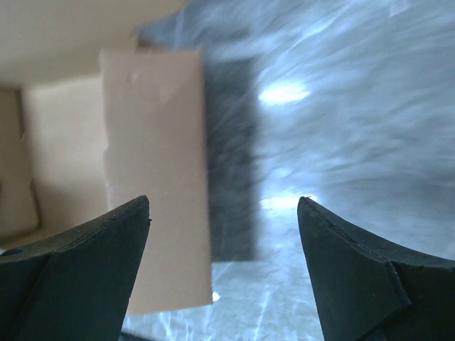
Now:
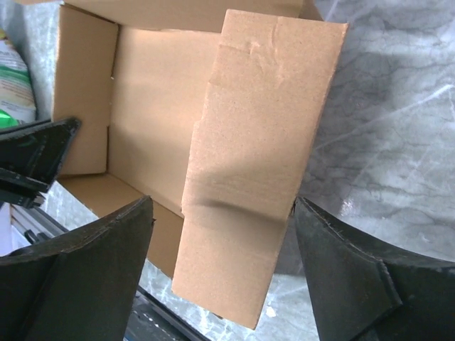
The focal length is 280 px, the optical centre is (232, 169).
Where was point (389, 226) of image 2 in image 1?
[270, 185]
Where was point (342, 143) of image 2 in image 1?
[218, 132]
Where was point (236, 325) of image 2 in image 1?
[194, 322]
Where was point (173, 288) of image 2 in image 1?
hidden
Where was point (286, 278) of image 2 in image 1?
[216, 260]
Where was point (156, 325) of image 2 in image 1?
out of view
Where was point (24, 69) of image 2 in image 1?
out of view
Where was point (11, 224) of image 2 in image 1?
out of view
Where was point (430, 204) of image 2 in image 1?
[288, 158]
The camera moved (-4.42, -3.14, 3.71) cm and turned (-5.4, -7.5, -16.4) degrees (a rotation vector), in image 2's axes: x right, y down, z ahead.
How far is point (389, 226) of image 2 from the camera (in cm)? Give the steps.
In image 1: (270, 185)
Lens distortion: small
Without the rotation = (270, 185) rotated by (5.4, 7.5, 16.4) degrees = (305, 175)
Disparity in x = 305 - 389 = -84 px
Pixels from centre = 305 - 232 = 73 px
Depth = (focal length * move right - pixels from centre * move ahead) / disparity = (280 * (-4.42) - 73 * 3.71) / (-84) = (-1237.6 - 270.83) / (-84) = -1508.43 / (-84) = 18.0 cm
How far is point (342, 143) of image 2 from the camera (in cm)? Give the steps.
In image 1: (218, 132)
Lens distortion: small
Without the rotation = (218, 132) rotated by (5.4, 7.5, 16.4) degrees = (269, 108)
Disparity in x = 269 - 342 = -73 px
Pixels from centre = 269 - 232 = 37 px
Depth = (focal length * move right - pixels from centre * move ahead) / disparity = (280 * (-4.42) - 37 * 3.71) / (-73) = (-1237.6 - 137.27) / (-73) = -1374.87 / (-73) = 18.8 cm
